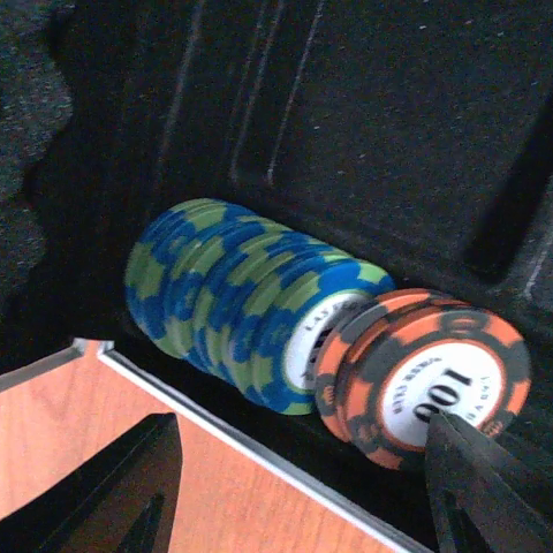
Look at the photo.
1. how much distance between gripper fingers and the chip located at x=457, y=360
[cm] Use a full sentence.
From the fingertips, the distance to the chip located at x=457, y=360 comes to 3.6 centimetres.
